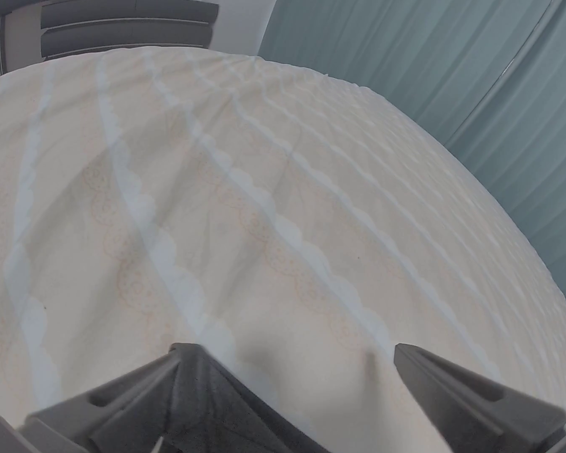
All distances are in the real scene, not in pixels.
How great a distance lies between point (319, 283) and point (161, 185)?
12.0 cm

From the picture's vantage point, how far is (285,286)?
120 millimetres

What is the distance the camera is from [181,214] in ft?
0.416

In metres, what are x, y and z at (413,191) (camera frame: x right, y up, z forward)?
(0.185, 0.052, 0.279)

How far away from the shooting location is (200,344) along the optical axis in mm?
86

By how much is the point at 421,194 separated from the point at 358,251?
0.681ft

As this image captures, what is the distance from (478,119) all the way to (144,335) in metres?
1.437

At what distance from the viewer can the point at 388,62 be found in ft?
3.485

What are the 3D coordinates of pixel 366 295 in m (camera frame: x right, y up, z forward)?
(0.055, -0.045, 0.135)

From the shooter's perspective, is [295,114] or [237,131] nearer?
[237,131]

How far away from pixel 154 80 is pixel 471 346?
0.449m

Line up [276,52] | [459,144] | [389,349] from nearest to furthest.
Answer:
[389,349], [459,144], [276,52]

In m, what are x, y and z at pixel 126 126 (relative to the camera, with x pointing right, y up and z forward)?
(-0.137, 0.089, 0.161)

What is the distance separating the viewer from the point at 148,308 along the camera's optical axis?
8.8 centimetres

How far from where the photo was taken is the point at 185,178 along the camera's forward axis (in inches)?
5.77

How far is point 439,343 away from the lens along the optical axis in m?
0.128

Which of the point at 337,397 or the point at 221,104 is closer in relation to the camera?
the point at 337,397

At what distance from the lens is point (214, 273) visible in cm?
11.1

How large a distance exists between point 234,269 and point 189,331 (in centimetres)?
4.0

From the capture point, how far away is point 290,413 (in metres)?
0.078

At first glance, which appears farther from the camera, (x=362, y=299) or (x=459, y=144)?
(x=459, y=144)

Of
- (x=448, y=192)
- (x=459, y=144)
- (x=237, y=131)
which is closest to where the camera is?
(x=237, y=131)

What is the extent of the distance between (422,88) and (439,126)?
0.241 m
